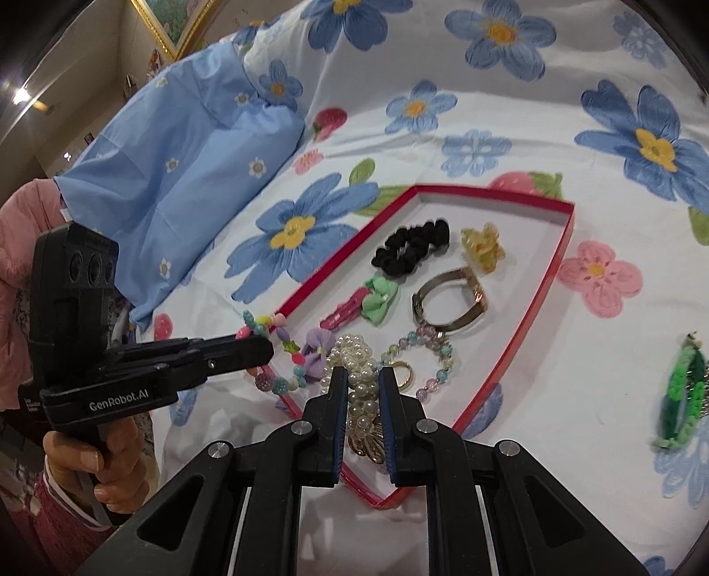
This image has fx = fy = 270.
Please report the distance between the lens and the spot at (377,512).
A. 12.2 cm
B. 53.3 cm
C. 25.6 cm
A. 12.2 cm
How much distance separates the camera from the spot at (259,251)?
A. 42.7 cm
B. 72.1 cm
A. 42.7 cm
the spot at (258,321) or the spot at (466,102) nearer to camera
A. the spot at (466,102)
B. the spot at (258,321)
B. the spot at (258,321)
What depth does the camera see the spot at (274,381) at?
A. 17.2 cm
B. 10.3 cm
A. 17.2 cm
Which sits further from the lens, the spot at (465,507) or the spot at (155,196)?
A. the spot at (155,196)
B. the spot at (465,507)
A. the spot at (155,196)
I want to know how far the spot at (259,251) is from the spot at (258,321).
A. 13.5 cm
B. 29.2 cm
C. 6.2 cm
B. 29.2 cm
